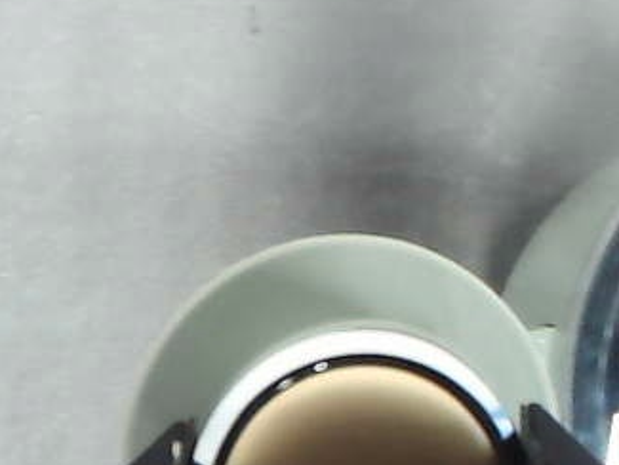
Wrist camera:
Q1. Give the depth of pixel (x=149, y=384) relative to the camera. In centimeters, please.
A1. 13.7 cm.

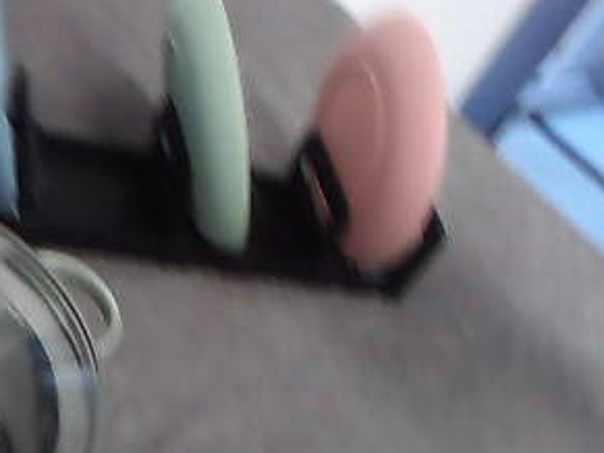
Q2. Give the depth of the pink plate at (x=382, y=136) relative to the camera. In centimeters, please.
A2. 69.4 cm.

